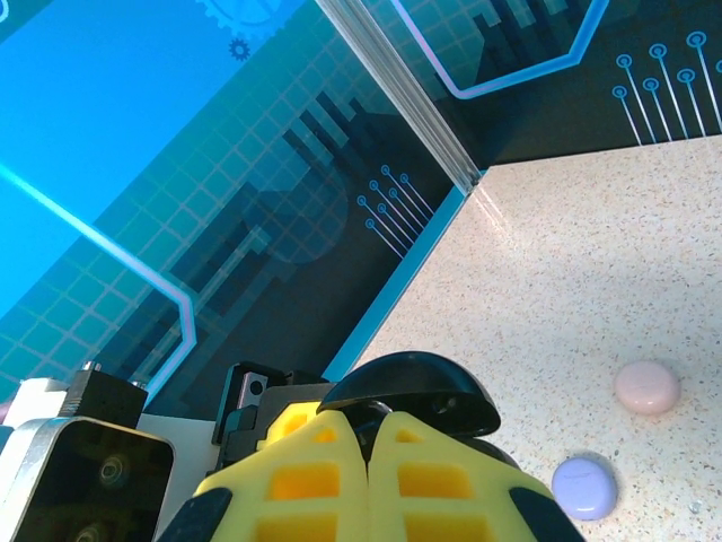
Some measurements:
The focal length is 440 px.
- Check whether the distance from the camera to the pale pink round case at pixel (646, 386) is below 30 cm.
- No.
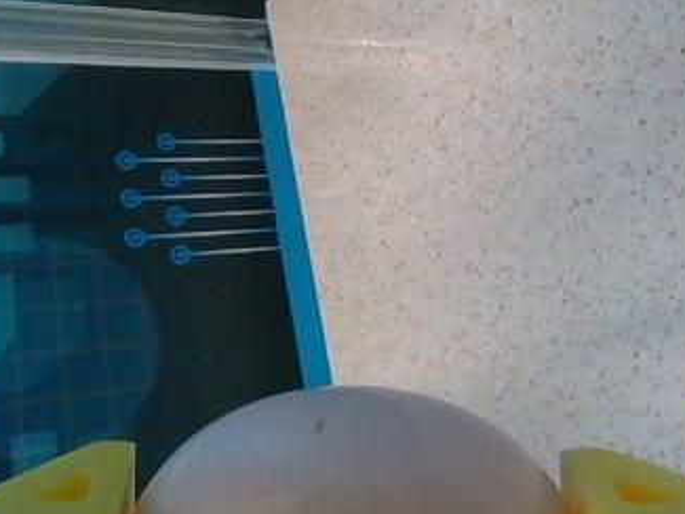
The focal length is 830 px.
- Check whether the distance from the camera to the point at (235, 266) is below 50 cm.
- No.
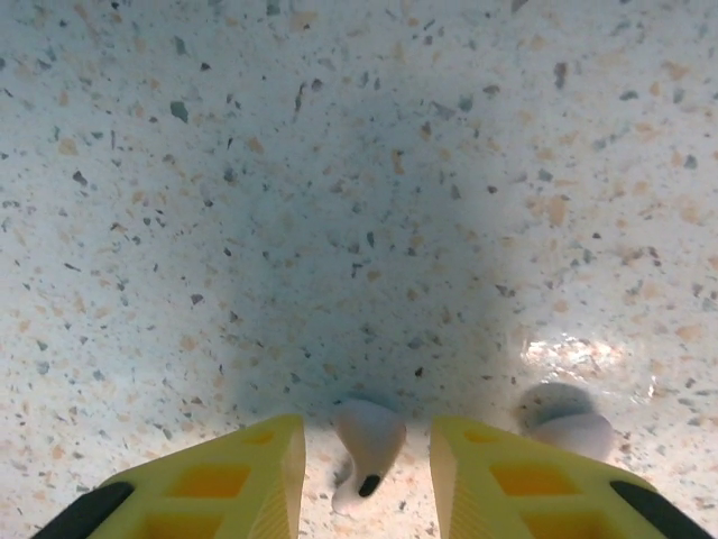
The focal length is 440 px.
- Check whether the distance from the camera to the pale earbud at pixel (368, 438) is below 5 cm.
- No.
